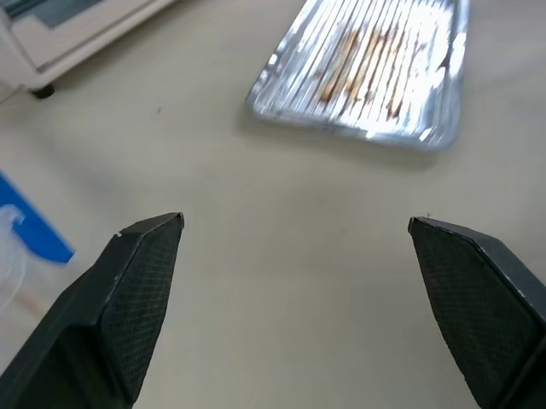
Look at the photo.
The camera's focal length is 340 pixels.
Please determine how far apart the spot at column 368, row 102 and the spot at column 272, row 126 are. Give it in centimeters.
7.3 cm
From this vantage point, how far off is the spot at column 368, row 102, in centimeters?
24.3 cm
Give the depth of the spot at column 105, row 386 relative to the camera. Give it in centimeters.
6.2 cm
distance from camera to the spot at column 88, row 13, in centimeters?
24.2 cm
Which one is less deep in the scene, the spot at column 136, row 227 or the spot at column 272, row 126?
The spot at column 136, row 227
